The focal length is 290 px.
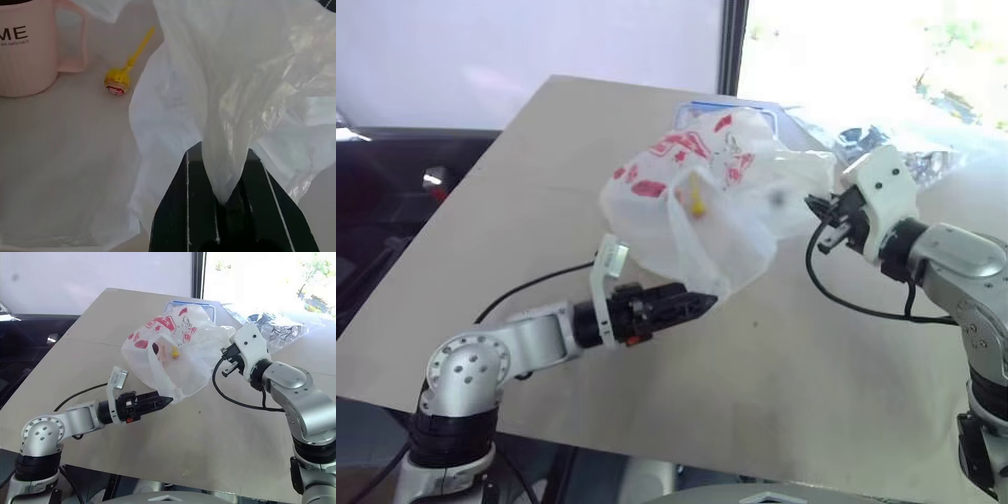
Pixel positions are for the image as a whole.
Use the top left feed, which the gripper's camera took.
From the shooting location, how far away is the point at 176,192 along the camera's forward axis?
62mm

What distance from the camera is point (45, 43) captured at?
244 mm

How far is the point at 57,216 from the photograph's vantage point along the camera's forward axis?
0.703 feet

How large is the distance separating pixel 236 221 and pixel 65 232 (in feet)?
0.597

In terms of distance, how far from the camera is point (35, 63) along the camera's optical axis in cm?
25.0

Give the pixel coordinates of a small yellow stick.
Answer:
[128,65]

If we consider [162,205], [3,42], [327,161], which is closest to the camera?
[162,205]

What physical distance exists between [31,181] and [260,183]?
20.9cm

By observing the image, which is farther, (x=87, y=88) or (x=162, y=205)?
(x=87, y=88)

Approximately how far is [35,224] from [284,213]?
0.197m

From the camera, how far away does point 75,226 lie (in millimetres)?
213

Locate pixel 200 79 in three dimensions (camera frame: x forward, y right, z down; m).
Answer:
(0.081, 0.009, -0.013)

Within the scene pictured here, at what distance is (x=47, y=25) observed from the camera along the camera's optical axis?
0.233 meters

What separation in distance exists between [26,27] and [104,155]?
0.117 m

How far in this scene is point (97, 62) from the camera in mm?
320

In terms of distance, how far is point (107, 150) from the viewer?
25.9 cm

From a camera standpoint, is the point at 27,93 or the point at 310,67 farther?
the point at 27,93

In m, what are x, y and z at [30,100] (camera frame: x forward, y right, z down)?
(0.274, -0.129, -0.023)

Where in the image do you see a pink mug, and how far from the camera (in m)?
(12,35), 0.215 m
